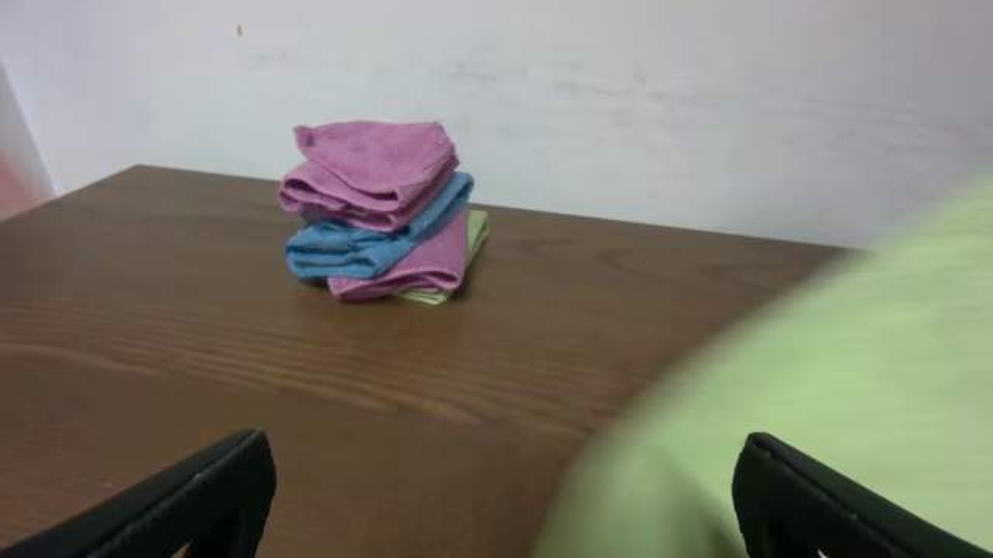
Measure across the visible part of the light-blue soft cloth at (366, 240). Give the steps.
Physical size ≈ 15.6 cm
Endpoints: (291, 267), (459, 209)
Apparent size = √((459 − 291)² + (267 − 209)²) = 178 px
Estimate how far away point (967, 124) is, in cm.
53.7
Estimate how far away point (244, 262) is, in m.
0.476
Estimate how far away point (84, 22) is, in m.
0.636
